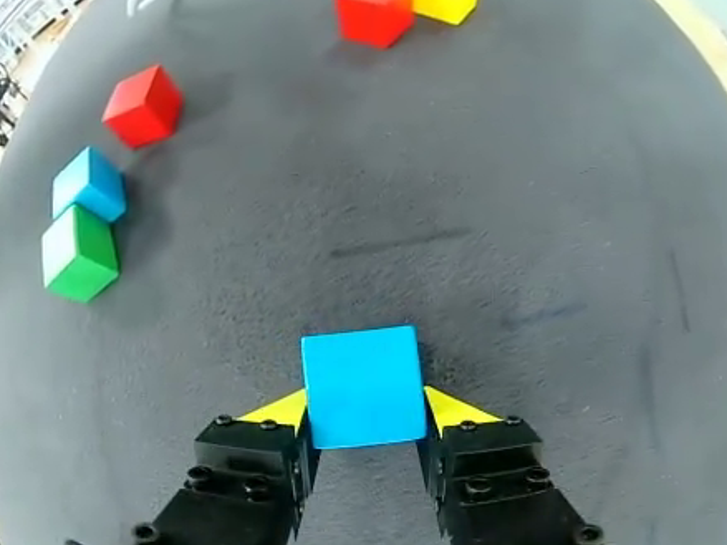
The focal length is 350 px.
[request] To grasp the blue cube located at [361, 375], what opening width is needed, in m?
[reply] ~0.030 m
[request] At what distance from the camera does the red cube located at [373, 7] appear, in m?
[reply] ~0.139 m
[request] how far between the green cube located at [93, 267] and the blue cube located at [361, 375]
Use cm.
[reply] ~12.8 cm
